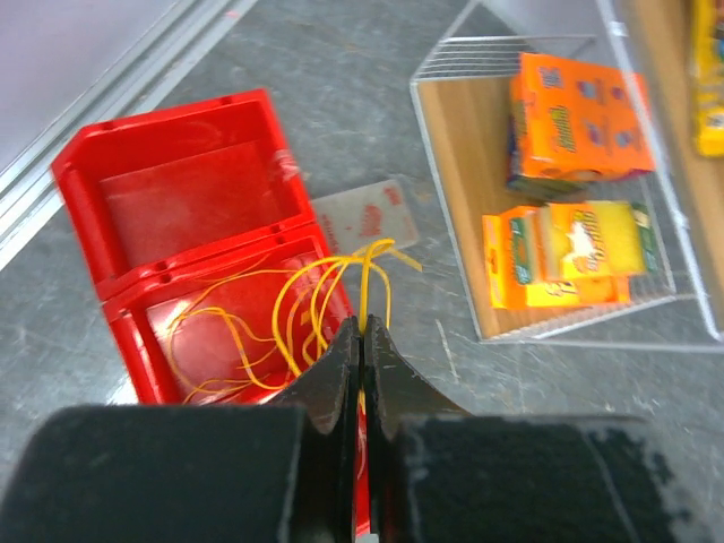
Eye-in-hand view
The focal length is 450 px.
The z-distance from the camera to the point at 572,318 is 45.5 cm.
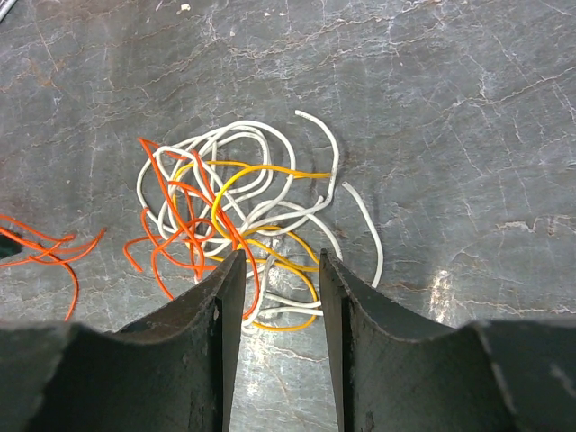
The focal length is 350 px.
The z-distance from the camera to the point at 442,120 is 18.5 cm.
